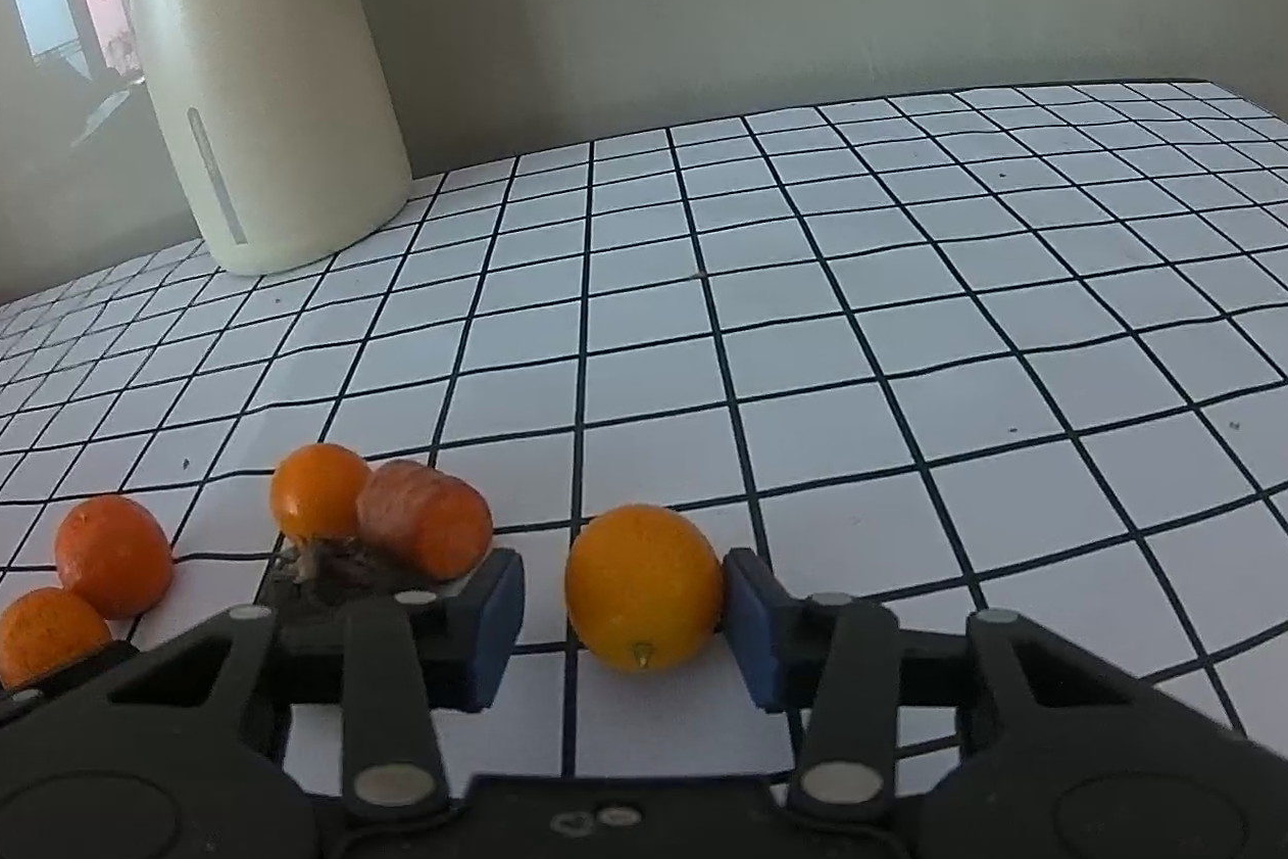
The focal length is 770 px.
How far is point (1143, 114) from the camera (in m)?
0.368
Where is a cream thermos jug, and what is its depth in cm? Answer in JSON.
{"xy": [250, 22], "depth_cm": 31.3}
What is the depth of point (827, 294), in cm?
26.7
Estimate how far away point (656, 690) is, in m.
0.154
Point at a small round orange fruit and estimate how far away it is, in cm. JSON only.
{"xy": [641, 571], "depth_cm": 13.6}
